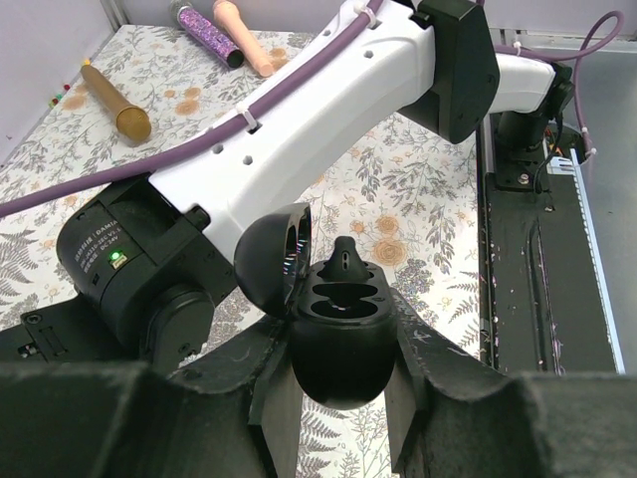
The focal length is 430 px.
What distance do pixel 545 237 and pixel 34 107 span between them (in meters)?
0.831

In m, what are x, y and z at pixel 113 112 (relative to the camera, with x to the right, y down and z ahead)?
(-0.313, -0.195, 0.682)

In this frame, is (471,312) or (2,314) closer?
(471,312)

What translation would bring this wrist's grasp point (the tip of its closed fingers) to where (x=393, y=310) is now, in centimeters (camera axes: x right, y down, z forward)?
(1.0, -0.2, -4.0)

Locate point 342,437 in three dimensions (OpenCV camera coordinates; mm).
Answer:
(24, 191, 407)

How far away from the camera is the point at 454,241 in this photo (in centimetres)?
52.5

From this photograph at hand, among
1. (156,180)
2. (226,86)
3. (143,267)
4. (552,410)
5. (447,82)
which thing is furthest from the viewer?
(226,86)

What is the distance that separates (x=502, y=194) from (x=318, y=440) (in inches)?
15.11

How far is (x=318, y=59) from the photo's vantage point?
0.790ft

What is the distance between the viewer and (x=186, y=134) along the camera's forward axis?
68.8 cm

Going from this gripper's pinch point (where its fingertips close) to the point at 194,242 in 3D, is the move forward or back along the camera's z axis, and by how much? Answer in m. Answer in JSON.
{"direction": "forward", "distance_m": 0.060}

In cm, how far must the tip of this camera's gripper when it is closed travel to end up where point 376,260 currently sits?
37.7

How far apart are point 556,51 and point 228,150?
756mm

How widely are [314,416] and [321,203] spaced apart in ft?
0.902

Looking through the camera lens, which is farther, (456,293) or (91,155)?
(91,155)

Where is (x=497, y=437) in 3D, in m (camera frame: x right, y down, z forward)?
(0.013, 0.014, 0.030)

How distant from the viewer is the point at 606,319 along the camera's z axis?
1.453ft

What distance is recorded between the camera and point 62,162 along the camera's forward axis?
675 millimetres

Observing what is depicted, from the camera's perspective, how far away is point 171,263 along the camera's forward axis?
20.6 centimetres

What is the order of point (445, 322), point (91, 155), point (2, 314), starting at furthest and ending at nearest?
point (91, 155)
point (2, 314)
point (445, 322)

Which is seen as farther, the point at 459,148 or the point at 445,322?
the point at 459,148

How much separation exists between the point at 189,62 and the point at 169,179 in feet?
2.199

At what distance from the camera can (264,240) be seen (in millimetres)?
100

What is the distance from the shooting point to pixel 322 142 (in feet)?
0.810

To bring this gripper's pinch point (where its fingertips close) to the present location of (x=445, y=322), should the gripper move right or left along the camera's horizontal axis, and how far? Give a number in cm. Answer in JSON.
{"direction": "right", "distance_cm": 13.2}

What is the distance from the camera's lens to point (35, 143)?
2.316ft

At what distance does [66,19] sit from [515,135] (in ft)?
2.633
